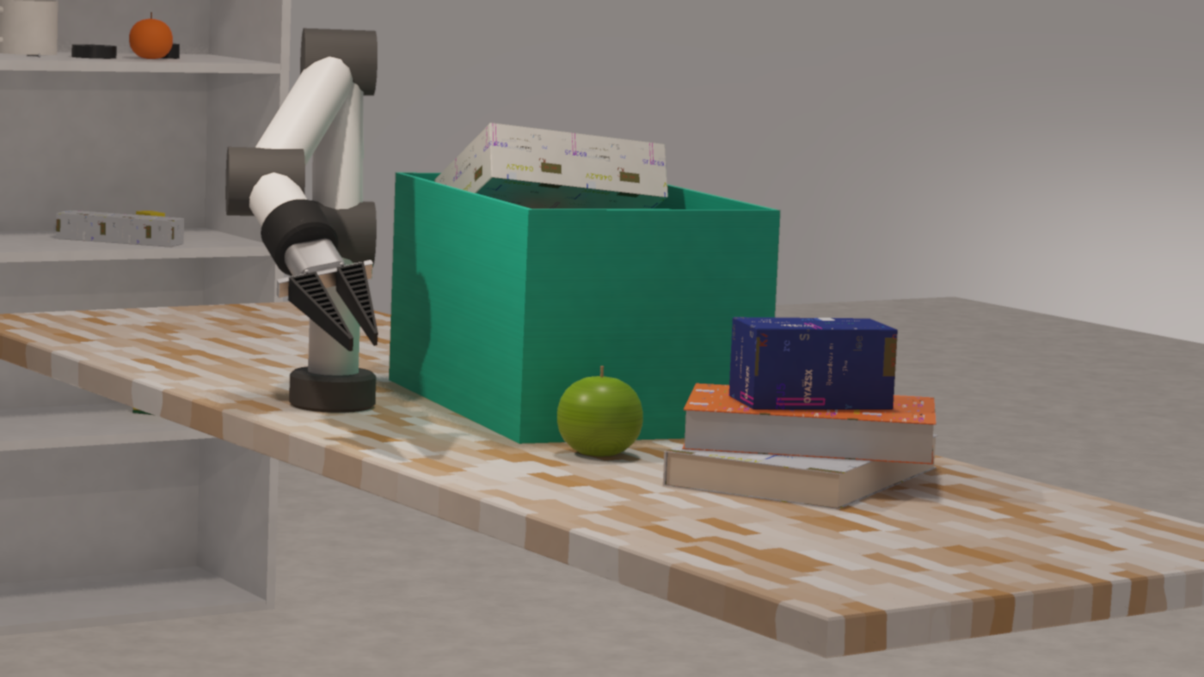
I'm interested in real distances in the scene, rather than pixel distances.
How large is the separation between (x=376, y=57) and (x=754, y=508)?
671 mm

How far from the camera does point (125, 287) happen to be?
4.629m

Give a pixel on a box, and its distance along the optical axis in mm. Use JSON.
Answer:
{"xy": [560, 169], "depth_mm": 2847}

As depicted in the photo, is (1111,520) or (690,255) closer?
(1111,520)

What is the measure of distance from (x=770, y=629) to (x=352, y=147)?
898mm

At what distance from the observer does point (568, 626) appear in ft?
14.824

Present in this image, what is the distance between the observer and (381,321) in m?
3.442

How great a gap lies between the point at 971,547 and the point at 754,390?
29.5 centimetres

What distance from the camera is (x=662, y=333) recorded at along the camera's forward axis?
2693mm

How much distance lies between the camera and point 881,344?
251.0 cm

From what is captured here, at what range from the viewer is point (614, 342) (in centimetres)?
267.4

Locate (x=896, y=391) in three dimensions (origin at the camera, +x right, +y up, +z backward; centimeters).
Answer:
(73.6, -13.2, -709.3)

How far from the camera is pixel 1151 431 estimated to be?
6.645 meters

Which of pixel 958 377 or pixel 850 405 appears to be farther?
pixel 958 377

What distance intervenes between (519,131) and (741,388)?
0.457 meters

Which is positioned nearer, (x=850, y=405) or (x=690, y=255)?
(x=850, y=405)

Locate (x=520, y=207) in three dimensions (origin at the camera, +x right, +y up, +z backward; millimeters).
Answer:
(-76, 122, -2639)

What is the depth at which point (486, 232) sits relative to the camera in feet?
8.932
